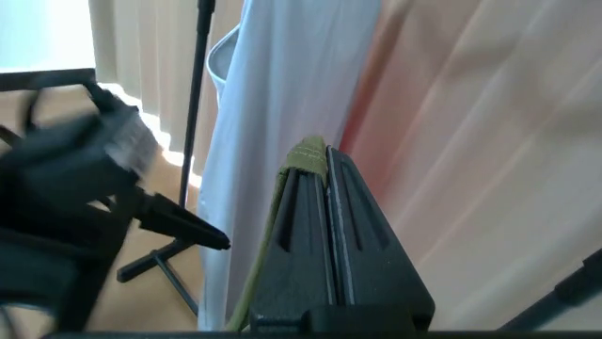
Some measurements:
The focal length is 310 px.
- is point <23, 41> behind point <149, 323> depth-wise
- yes
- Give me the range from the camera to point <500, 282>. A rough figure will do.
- 546 millimetres
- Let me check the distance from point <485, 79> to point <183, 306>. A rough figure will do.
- 907 millimetres
